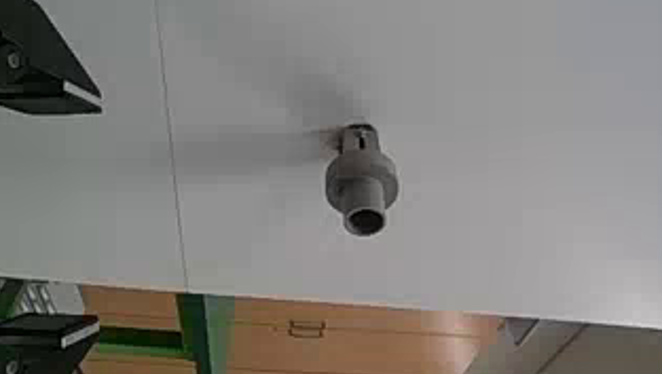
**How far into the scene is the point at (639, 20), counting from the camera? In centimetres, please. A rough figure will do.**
Roughly 42 cm.

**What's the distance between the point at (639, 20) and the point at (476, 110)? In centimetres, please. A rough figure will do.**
Just about 15 cm.

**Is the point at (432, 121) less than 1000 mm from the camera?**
yes

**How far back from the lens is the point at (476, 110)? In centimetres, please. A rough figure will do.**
I'd estimate 47 cm.

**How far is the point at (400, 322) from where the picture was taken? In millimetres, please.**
Somewhere near 1519 mm.

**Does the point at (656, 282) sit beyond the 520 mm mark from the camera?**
yes

